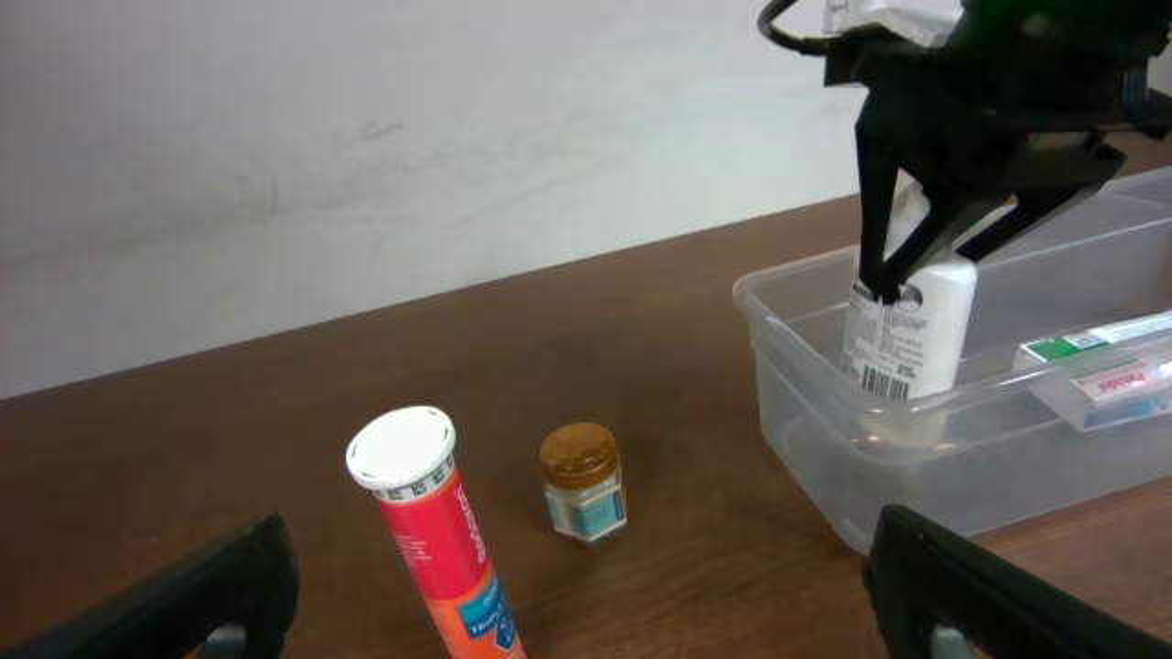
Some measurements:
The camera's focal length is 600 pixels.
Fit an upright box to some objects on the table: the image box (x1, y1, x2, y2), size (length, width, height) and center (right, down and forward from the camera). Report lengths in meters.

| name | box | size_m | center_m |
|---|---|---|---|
| small jar with brown lid | [540, 423, 628, 544] | [0.038, 0.029, 0.055] | [-0.001, 0.083, 0.303] |

